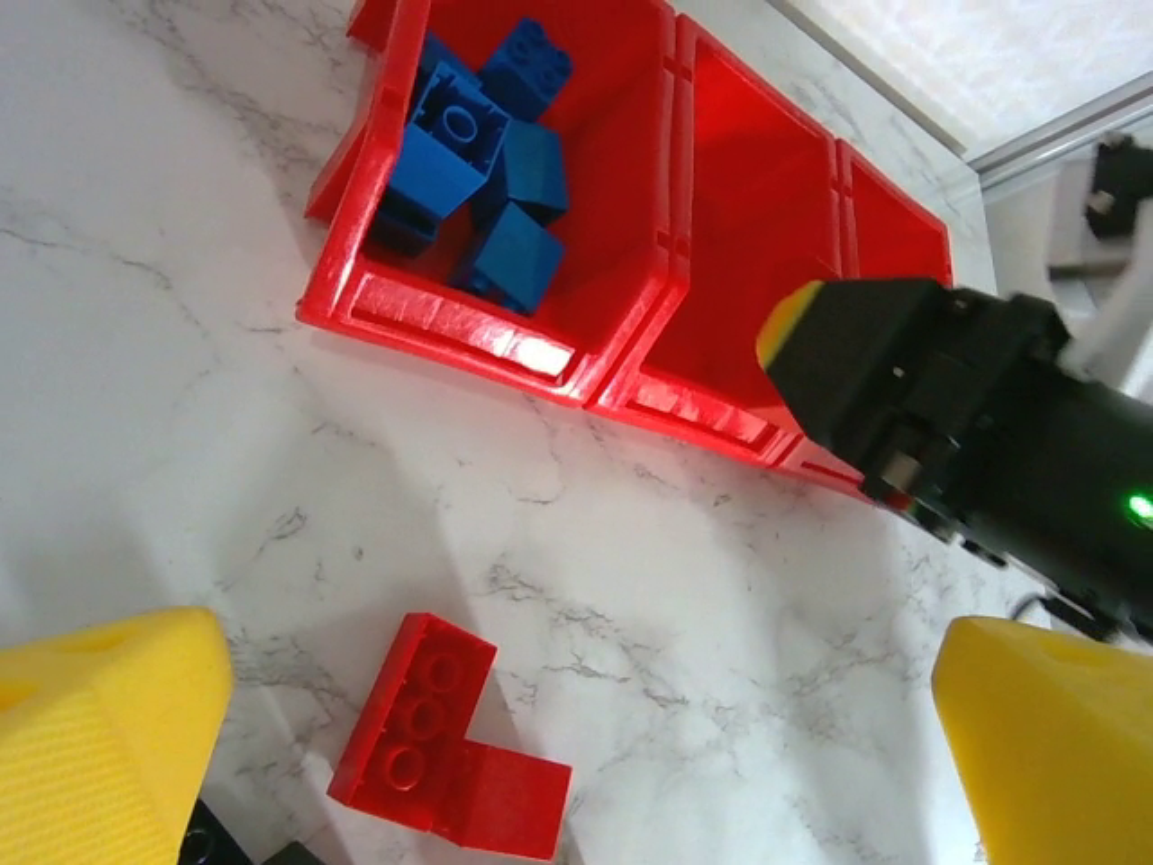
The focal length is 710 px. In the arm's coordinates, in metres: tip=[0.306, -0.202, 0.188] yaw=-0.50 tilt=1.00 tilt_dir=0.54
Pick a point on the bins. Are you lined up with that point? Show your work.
Bins: pixel (460, 325)
Going straight down, the gripper lands at: (243, 640)
Error right in the picture: about 0.048 m
Error up in the picture: about 0.112 m
Picture right, in the arm's axes = (cos(yaw), sin(yaw)) = (cos(-0.50), sin(-0.50)) = (0.878, -0.479)
Picture up, in the arm's axes = (-sin(yaw), cos(yaw)) = (0.479, 0.878)
Move = error right * picture right + error up * picture up = 0.048 * (0.878, -0.479) + 0.112 * (0.479, 0.878) = (0.096, 0.075) m
Target = tip + move = (0.306, -0.202) + (0.096, 0.075) = (0.402, -0.127) m
Length of the move = sqrt(0.096^2 + 0.075^2) = 0.122 m
Lined up (within 0.02 m)? 0.122 >= 0.02, so no
